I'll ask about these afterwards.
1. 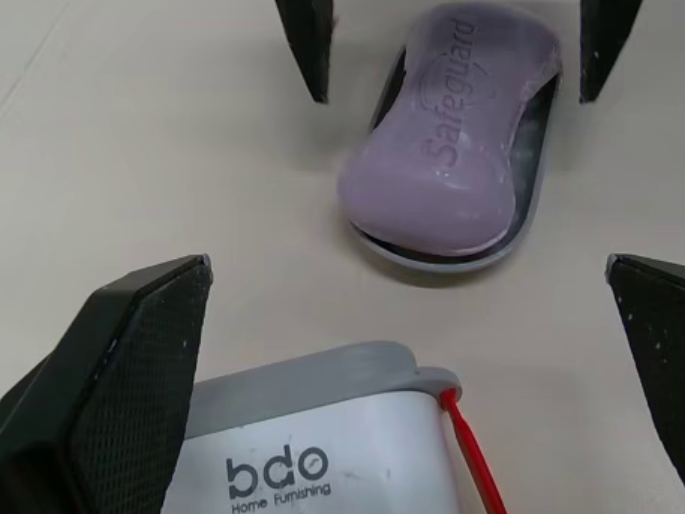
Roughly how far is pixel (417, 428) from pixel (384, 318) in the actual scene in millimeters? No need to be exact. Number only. 49
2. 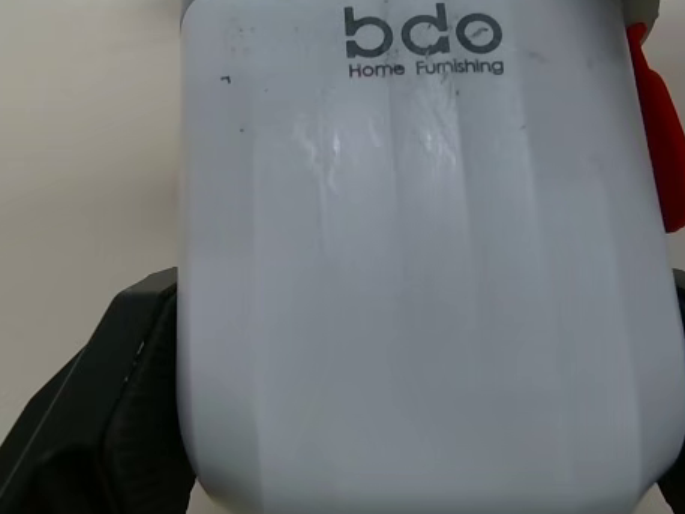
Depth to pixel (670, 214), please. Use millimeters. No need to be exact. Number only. 80
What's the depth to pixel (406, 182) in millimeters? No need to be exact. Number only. 68
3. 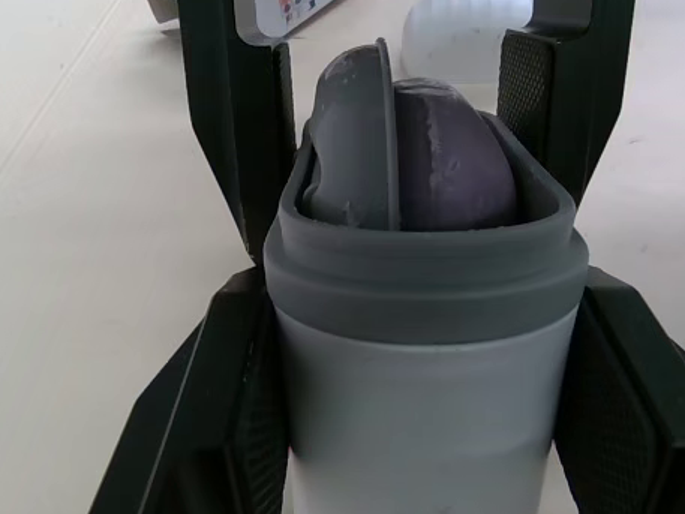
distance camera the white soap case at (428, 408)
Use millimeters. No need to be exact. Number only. 70
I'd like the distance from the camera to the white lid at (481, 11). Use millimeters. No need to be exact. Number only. 255
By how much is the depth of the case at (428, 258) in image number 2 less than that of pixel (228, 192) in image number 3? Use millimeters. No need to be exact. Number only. 37
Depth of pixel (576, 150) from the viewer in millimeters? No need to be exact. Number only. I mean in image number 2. 68
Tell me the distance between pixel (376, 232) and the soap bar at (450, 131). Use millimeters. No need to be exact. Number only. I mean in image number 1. 33
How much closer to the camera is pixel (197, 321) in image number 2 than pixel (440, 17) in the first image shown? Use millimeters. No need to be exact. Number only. 106
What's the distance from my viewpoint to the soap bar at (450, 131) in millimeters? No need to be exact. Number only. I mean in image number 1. 155
